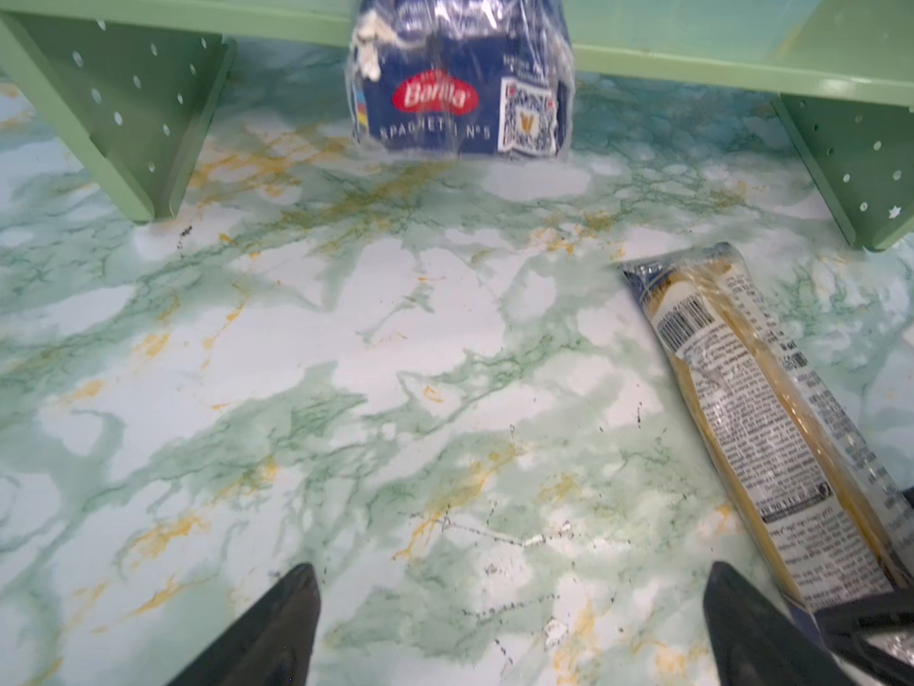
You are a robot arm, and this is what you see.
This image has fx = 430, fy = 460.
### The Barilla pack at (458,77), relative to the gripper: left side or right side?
left

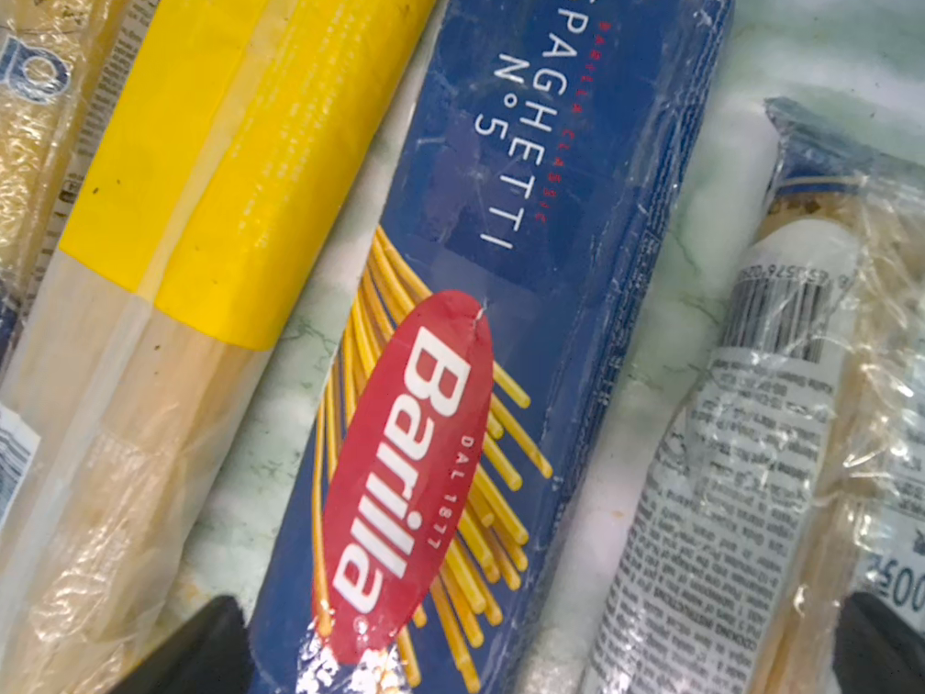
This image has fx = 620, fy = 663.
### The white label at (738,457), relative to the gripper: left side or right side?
right

